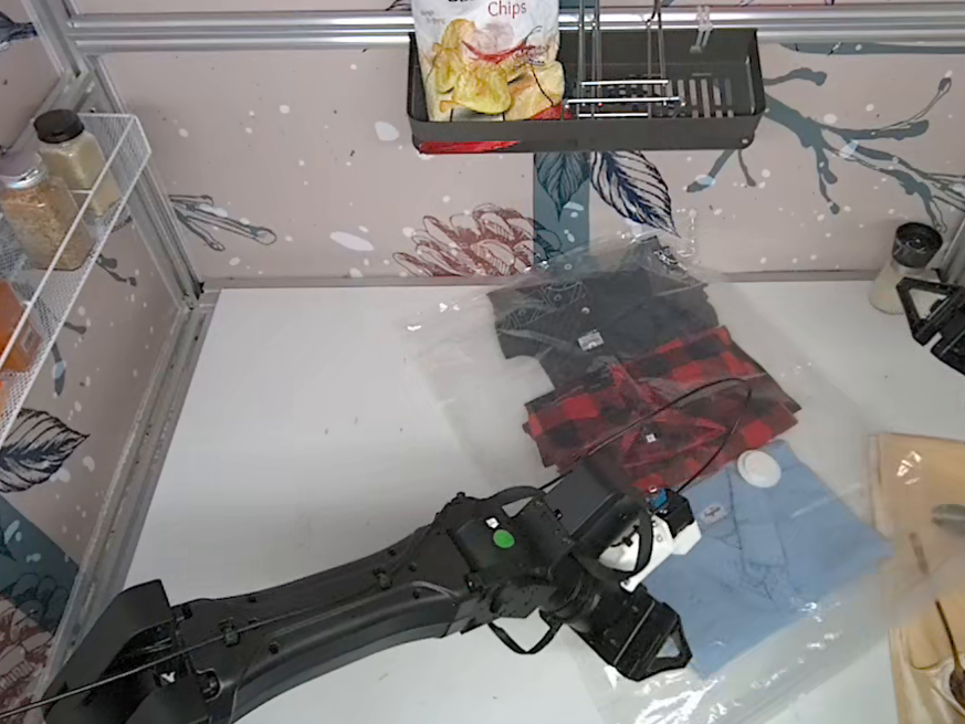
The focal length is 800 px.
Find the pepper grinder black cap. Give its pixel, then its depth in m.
(914, 245), 1.116 m
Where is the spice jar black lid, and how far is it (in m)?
(55, 126), 0.817 m
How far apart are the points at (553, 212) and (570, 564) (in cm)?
69.0
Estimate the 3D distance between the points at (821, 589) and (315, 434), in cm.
65.6
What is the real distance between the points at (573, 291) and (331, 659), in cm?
75.5
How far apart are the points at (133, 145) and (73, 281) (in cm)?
20.2
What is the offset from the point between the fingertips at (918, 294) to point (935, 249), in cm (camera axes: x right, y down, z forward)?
15.4, -8.0, 26.9
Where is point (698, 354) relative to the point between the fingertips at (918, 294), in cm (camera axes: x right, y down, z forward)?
-17.8, 6.5, 25.9
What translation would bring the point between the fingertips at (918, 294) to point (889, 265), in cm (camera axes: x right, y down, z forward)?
10.6, -6.1, 30.5
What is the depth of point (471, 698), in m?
0.845
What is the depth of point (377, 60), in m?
1.028
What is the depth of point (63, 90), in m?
0.962
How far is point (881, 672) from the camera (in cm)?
85.1
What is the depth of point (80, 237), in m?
0.806
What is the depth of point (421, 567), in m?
0.529
